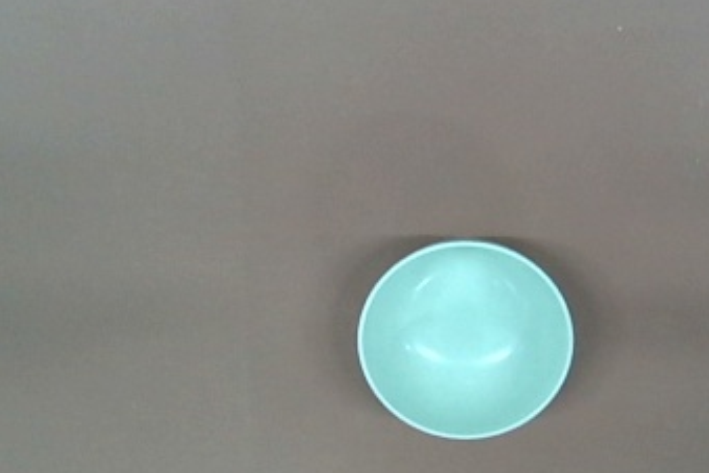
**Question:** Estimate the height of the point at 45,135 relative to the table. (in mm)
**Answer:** 0

